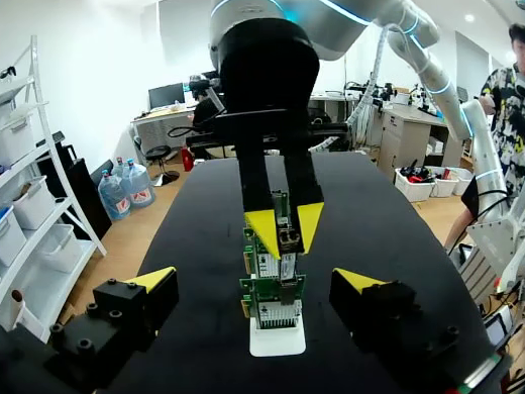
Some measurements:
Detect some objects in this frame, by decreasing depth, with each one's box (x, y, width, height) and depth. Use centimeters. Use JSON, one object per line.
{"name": "black computer monitor", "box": [148, 83, 37, 26], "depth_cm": 281.7}
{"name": "red fire extinguisher", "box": [182, 145, 12, 27], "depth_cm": 246.7}
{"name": "black stool", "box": [145, 145, 35, 42], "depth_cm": 215.9}
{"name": "clear water bottle", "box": [125, 159, 30, 48], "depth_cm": 186.8}
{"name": "clear water bottle", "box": [98, 170, 32, 50], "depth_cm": 170.2}
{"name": "white storage bin", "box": [395, 169, 39, 33], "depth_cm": 155.3}

